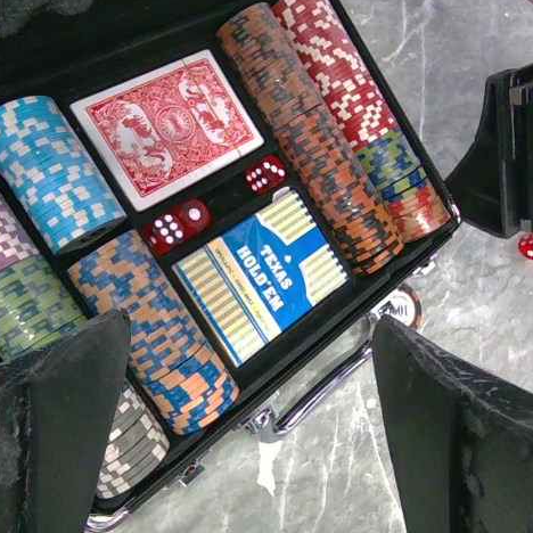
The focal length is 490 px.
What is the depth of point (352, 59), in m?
0.307
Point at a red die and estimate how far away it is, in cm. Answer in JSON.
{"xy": [264, 174], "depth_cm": 29.4}
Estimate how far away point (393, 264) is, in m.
0.307
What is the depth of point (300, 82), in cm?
28.9
